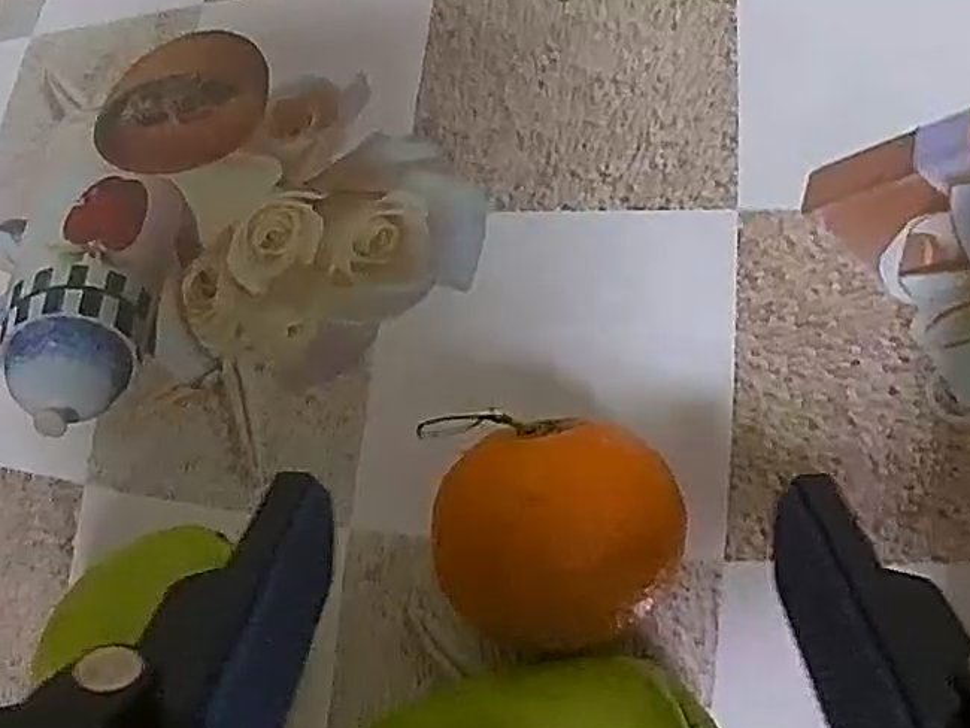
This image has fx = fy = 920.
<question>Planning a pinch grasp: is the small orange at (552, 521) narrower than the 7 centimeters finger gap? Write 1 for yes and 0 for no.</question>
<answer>1</answer>
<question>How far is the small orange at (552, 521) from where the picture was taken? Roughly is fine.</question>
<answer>12 centimeters.</answer>
